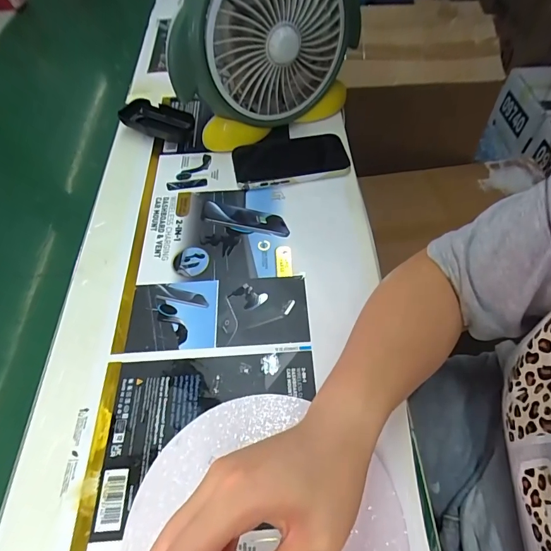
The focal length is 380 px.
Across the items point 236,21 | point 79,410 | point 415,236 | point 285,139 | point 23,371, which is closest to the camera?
point 79,410

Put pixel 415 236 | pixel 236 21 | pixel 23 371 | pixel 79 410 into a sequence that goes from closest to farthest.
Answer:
pixel 79 410 < pixel 236 21 < pixel 415 236 < pixel 23 371

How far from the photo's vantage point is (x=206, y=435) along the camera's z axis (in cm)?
30.4

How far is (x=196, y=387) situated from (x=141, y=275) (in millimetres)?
146

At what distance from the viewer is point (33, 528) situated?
29.6 cm

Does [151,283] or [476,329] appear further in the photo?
[151,283]

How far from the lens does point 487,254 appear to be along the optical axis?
0.302m

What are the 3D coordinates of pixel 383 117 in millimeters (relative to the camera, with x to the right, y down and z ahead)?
(248, -361, 859)

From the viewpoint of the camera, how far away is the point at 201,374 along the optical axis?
0.363 meters

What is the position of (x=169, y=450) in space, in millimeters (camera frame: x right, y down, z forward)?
(-83, 137, 299)

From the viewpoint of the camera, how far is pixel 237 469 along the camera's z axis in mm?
183

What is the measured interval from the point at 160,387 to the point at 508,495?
34.0cm

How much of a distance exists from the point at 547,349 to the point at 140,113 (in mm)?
598

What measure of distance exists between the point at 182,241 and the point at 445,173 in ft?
2.666

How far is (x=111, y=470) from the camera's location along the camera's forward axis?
31.9cm

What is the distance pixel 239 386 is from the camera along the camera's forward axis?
35.3 cm

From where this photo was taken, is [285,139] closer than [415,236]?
Yes

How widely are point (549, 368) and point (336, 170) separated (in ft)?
1.072

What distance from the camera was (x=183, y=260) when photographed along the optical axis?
1.434ft

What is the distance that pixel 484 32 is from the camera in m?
0.856

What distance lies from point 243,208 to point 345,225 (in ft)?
0.420

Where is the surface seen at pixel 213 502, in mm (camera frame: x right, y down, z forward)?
(-28, 103, 173)

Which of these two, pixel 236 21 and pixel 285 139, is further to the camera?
pixel 285 139
